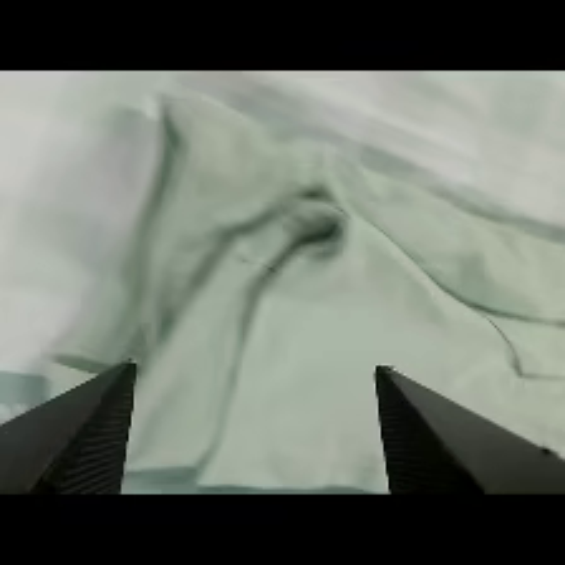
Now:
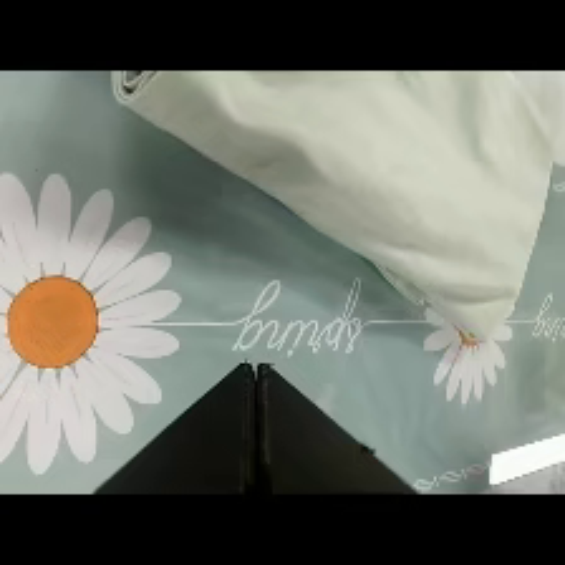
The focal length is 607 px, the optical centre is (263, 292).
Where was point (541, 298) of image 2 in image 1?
out of view
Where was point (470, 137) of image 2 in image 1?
out of view
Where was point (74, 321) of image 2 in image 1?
out of view
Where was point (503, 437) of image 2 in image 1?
out of view
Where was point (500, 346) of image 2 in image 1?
out of view
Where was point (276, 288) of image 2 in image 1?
out of view
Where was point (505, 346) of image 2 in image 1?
out of view
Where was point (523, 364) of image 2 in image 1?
out of view
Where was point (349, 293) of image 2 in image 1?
out of view
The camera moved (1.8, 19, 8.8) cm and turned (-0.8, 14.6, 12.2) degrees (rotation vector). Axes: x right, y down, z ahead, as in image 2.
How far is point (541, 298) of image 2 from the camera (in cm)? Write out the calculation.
Match in image 1: out of view, so can't triangulate
Depth ~ 50.3 cm
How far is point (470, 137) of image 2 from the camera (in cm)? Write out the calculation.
Match in image 1: out of view, so can't triangulate
Depth ~ 42.7 cm
